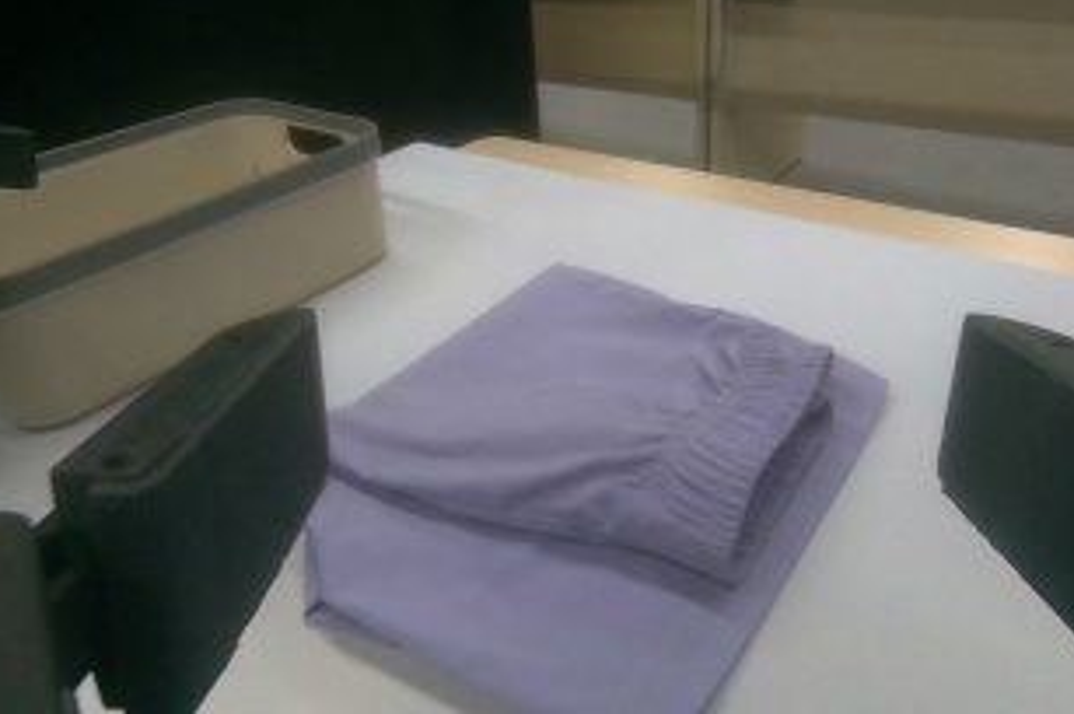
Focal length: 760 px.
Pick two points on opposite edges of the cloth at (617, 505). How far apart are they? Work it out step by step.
Real span ≈ 20.6 cm
Endpoints: (362, 401), (789, 575)
Span in the image = sqrt((789 - 362)^2 + (575 - 401)^2) = 461 px
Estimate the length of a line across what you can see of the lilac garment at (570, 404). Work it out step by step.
Real span ≈ 19.8 cm
Endpoints: (413, 367), (805, 461)
Span in the image = sqrt((805 - 413)^2 + (461 - 367)^2) = 403 px
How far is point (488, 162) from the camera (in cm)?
68.0
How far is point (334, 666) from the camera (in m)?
0.259
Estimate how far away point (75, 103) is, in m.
0.954
